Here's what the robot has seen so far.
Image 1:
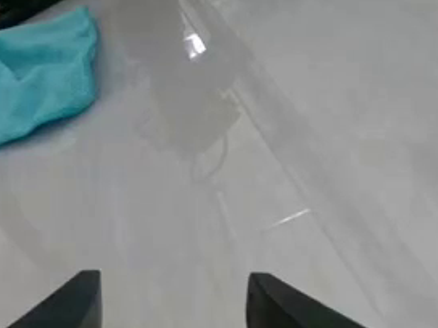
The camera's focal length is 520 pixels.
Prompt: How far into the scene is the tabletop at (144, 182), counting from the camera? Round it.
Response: About 14 inches.

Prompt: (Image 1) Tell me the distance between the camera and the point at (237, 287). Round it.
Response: That's 11 inches.

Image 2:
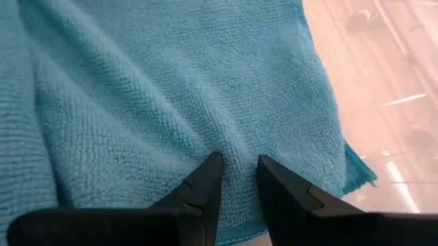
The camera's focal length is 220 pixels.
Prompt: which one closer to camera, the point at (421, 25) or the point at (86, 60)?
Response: the point at (86, 60)

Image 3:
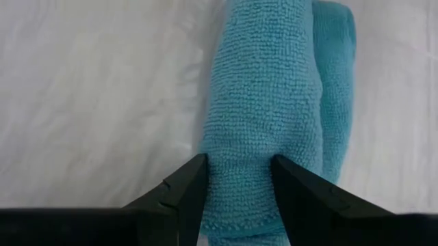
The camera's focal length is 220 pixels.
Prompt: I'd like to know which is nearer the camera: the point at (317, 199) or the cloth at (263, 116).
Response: It's the point at (317, 199).

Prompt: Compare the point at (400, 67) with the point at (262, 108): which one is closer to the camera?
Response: The point at (262, 108).

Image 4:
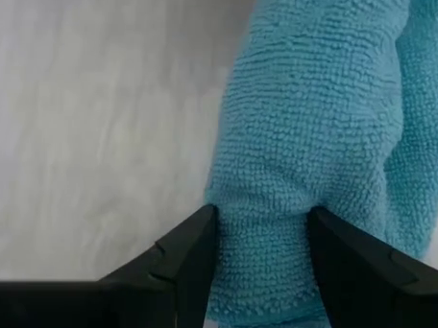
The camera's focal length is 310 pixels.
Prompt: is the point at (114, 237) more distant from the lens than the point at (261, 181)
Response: yep

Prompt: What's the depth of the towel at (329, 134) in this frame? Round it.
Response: About 4 inches from the camera.

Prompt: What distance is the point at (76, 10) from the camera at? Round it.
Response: It's 5 inches away.

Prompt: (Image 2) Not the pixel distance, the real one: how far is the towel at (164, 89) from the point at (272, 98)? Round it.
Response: Somewhere around 2 inches.

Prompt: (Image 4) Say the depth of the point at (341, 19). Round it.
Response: 4 inches from the camera.

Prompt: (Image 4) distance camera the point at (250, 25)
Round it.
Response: Looks like 4 inches.

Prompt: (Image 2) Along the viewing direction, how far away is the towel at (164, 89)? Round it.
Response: Roughly 4 inches.

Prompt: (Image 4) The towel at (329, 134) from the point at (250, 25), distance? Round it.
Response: roughly 2 inches

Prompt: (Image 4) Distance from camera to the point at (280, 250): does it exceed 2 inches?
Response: yep

